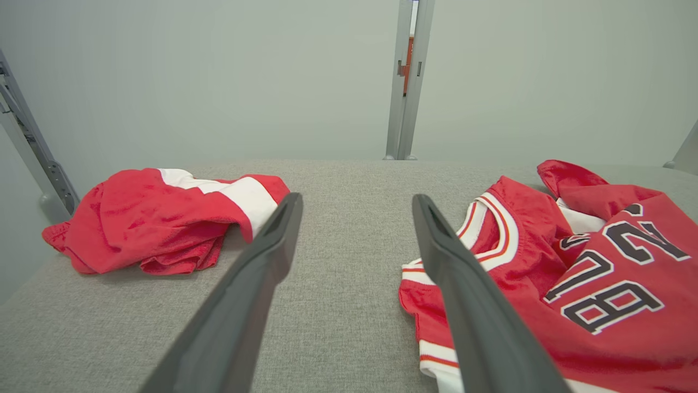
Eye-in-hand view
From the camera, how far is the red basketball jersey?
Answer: 199 millimetres.
